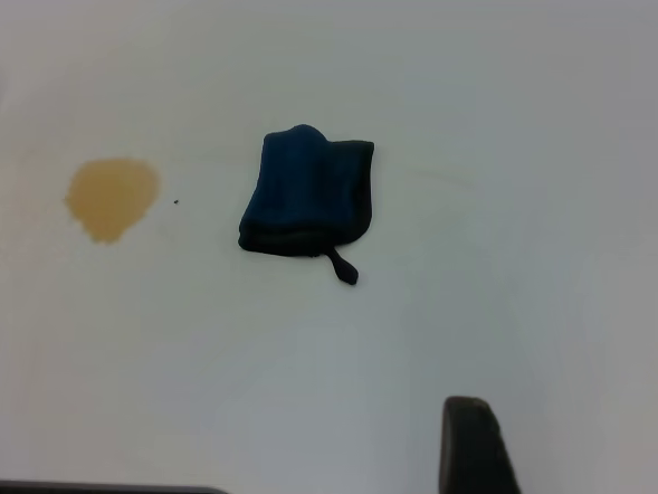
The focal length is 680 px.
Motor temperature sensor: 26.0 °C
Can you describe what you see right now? A folded dark blue cloth with a small loop or tag lies on a pale surface near a yellowish-brown patch, with dark gripper parts at the bottom edge.
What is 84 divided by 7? 12
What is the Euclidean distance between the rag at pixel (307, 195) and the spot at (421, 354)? 16.6 cm.
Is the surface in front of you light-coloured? Yes, it is.
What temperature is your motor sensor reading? 26.0 °C
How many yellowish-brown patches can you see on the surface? There is one yellowish-brown patch.
